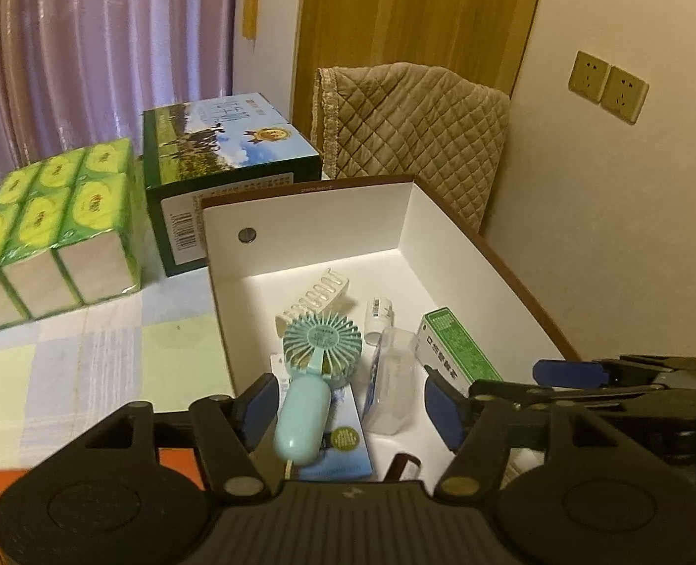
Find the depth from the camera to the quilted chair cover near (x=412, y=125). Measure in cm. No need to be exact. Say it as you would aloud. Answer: Sixty-one centimetres
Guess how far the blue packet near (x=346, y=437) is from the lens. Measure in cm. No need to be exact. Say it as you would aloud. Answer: Twenty-six centimetres
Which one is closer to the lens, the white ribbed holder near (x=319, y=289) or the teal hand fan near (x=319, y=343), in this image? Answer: The teal hand fan
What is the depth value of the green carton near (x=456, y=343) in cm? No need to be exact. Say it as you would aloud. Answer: Thirty-two centimetres
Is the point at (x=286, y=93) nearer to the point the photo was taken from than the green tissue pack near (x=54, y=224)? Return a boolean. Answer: False
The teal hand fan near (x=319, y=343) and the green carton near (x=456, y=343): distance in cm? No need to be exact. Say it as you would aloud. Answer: Thirteen centimetres
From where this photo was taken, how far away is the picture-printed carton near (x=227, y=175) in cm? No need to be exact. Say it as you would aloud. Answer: Thirty-six centimetres
